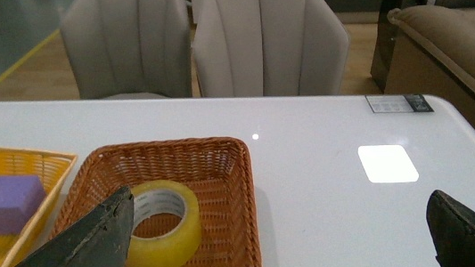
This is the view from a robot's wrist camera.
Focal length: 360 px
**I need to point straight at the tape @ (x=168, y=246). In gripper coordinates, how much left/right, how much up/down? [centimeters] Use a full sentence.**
The alignment correction needed for the tape @ (x=168, y=246) in the gripper's frame is 10.7 centimeters to the left and 27.2 centimeters down.

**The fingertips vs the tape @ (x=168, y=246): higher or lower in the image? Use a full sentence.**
The fingertips are higher in the image.

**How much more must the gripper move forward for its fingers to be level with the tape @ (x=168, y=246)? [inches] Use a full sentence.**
The remaining forward travel before the fingers are even with the tape @ (x=168, y=246) is 8.4 inches.

